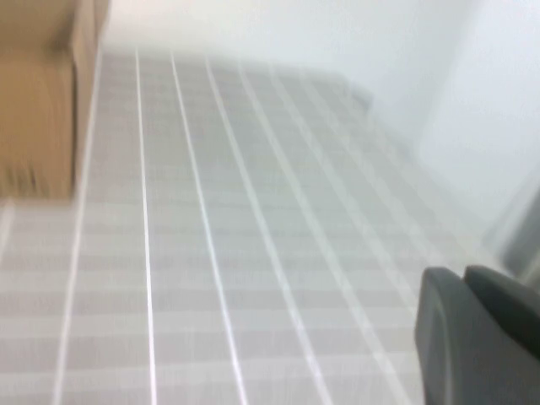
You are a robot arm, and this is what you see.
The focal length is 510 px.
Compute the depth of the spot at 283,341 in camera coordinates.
0.319 metres
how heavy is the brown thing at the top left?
can't tell from a photo
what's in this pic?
A blurry view of a greyish surface with a grid of white lines, a brown box-like object at the upper left and a dark rounded object at the lower right.
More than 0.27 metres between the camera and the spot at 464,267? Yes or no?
yes
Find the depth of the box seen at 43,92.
0.335 metres
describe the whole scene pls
A pale grey surface crossed by white grid lines fills most of the blurry frame, with a plain whitish area beyond it at the upper right. A brown, cardboard-coloured boxy object is cut off at the upper left. Dark grey rounded parts, possibly the gripper, poke in at the lower right.
